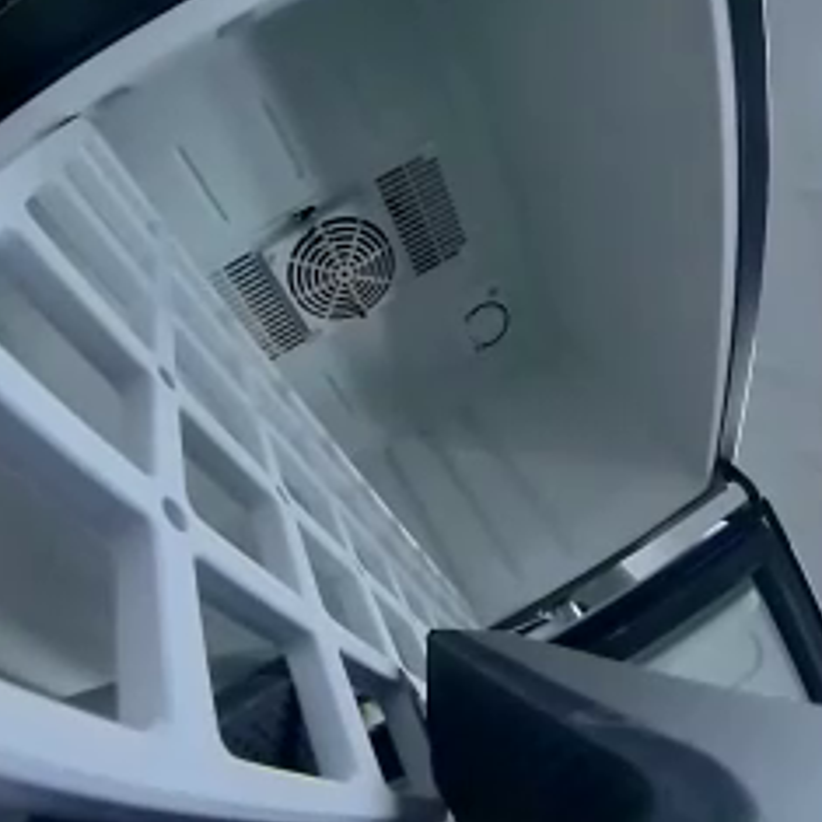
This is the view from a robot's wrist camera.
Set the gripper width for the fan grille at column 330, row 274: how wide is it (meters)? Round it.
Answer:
About 0.08 m.
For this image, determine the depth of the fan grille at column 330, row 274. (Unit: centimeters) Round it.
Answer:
I'd estimate 38 cm.
